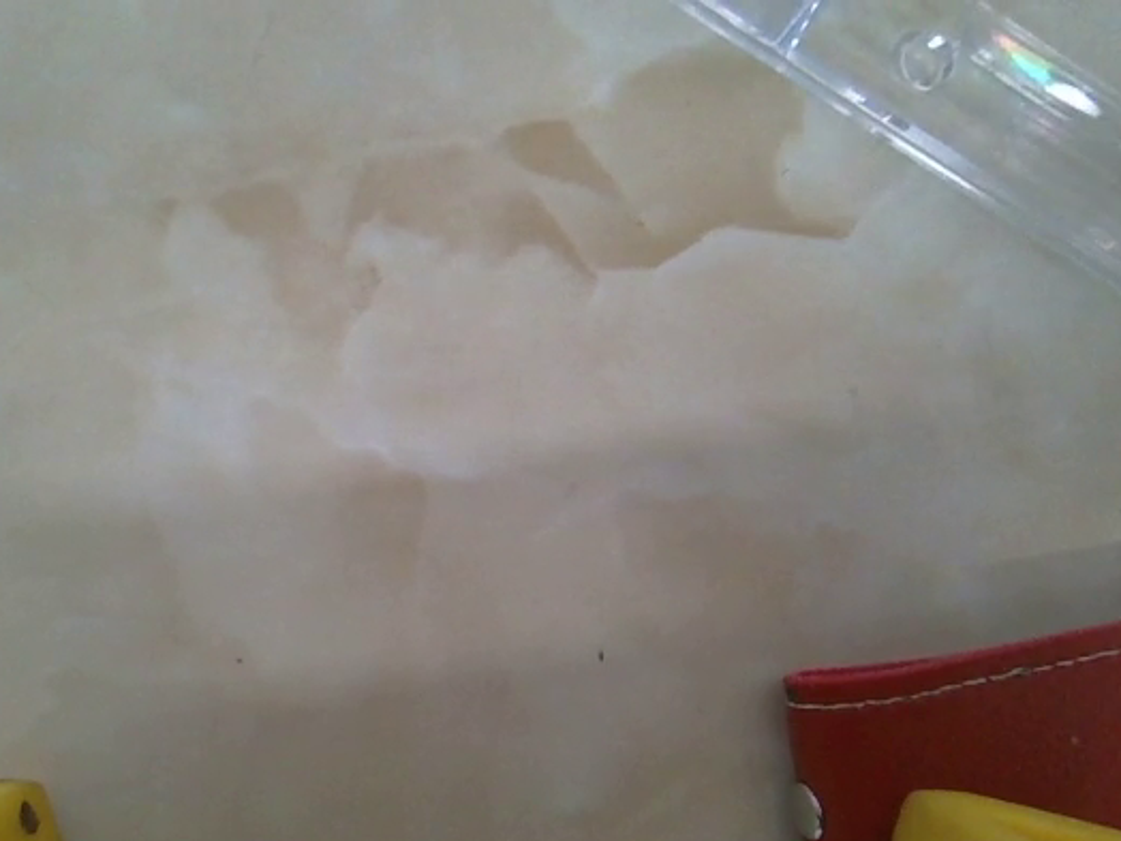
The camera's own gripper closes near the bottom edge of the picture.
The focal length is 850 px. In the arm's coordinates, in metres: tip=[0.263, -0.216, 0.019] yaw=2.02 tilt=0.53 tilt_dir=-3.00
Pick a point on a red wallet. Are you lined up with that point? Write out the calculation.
Red wallet: at (1049, 722)
Spot straight below the gripper: (463, 809)
Gap right in the image ≈ 0.067 m
Gap up in the image ≈ 0.011 m
Image right, in the arm's axes = (cos(yaw), sin(yaw)) = (cos(2.02), sin(2.02)) = (-0.434, 0.901)
Image up, in the arm's axes = (-sin(yaw), cos(yaw)) = (-0.901, -0.434)
Move = gap right × image right + gap up × image up = 0.067 × (-0.434, 0.901) + 0.011 × (-0.901, -0.434) = (-0.039, 0.056) m
Target = tip + move = (0.263, -0.216) + (-0.039, 0.056) = (0.224, -0.160) m
Length of the move = √((-0.039)² + 0.056²) = 0.068 m
Lined up (within 0.02 m)? 0.068 ≥ 0.02, so no
